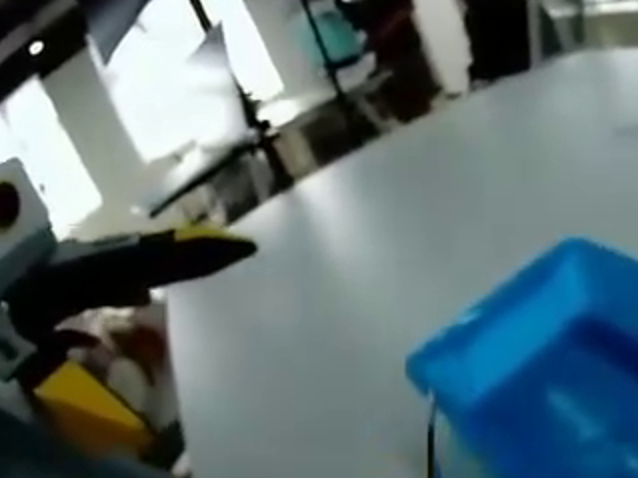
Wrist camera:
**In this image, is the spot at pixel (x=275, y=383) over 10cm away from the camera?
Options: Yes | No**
Yes

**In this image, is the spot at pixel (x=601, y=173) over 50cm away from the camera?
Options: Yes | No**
No

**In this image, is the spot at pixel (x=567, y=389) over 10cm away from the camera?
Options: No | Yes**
Yes

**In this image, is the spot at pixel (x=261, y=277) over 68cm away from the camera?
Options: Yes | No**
No

